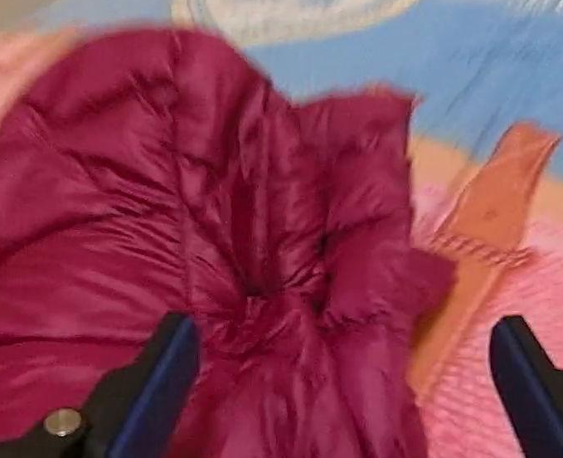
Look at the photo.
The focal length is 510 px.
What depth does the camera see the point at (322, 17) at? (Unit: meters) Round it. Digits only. 0.47
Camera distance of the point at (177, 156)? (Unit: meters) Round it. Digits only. 0.23
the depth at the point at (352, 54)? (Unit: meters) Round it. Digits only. 0.41
